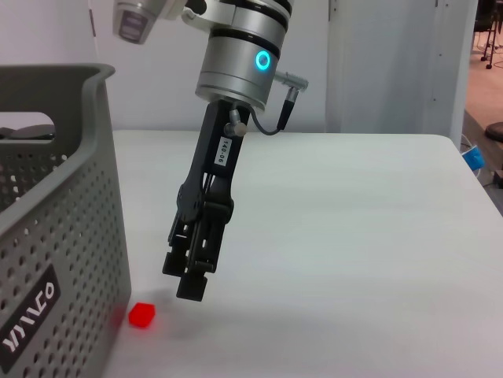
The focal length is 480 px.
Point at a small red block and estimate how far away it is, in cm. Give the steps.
Location: (142, 315)
Opposite edges: (128, 315), (155, 315)
Apparent size = 155 − 128 = 27 px
Physical size ≈ 2.1 cm
Depth = focal length × physical size ÷ apparent size = 480 × 2.1 ÷ 27 = 37.3 cm
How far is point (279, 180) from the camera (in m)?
0.64
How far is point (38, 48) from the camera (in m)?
0.72
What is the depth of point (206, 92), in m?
0.34
